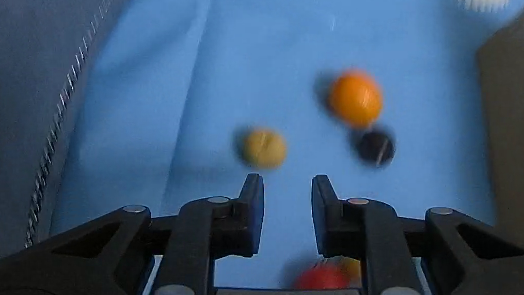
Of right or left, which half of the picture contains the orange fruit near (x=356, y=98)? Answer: right
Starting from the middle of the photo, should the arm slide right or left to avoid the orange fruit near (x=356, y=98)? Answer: left
